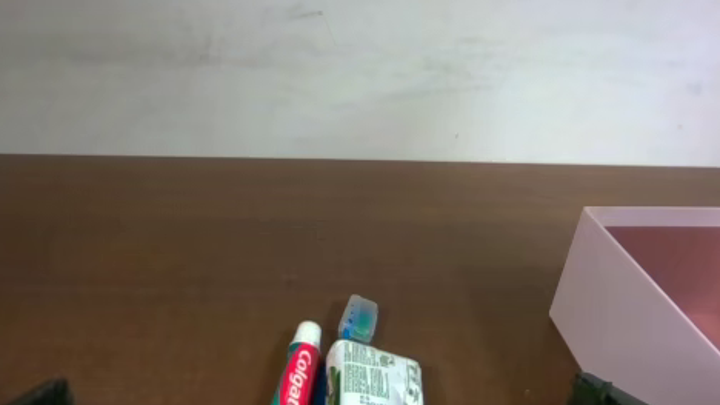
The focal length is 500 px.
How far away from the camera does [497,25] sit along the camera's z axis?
56.2 cm

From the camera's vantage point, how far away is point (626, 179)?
2.018 feet

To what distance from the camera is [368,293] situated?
15.48 inches

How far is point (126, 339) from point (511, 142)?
48.7 cm

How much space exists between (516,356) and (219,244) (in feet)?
0.867

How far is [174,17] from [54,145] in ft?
0.758

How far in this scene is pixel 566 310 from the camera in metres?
0.356

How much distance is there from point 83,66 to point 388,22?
0.350 metres

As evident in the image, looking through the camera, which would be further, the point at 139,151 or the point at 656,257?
the point at 139,151

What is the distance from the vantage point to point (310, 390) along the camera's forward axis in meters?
0.282

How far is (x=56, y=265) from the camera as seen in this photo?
400 mm

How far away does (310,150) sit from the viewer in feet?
2.042

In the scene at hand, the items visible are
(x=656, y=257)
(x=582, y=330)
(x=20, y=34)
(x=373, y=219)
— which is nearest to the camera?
(x=582, y=330)

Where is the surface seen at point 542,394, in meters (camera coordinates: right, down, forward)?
(0.113, 0.120, 0.313)

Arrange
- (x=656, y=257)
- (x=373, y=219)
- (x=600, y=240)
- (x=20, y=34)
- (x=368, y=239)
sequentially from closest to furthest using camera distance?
1. (x=600, y=240)
2. (x=656, y=257)
3. (x=368, y=239)
4. (x=373, y=219)
5. (x=20, y=34)

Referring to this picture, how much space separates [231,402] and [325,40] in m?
0.404

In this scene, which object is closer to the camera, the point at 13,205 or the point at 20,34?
the point at 13,205

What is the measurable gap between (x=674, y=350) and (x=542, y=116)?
0.408 meters

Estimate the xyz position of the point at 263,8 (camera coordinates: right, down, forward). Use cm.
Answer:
(-10.5, -20.8, 54.1)

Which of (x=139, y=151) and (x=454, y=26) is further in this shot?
(x=139, y=151)

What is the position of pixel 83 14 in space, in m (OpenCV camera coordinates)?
(-0.303, -0.206, 0.533)

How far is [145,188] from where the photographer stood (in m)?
0.536

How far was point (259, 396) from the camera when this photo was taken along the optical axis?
296 millimetres
